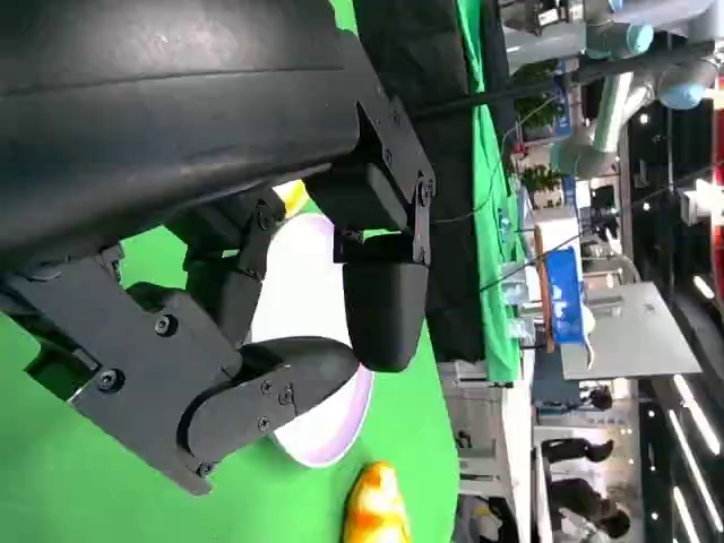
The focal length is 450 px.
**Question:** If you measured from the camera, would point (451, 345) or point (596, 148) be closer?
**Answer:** point (451, 345)

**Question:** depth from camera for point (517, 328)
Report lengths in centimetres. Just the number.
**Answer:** 110.1

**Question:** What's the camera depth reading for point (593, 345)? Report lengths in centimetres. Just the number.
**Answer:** 135.4

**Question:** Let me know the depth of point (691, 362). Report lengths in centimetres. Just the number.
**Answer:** 125.5

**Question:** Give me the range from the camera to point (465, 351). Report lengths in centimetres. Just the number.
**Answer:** 112.2

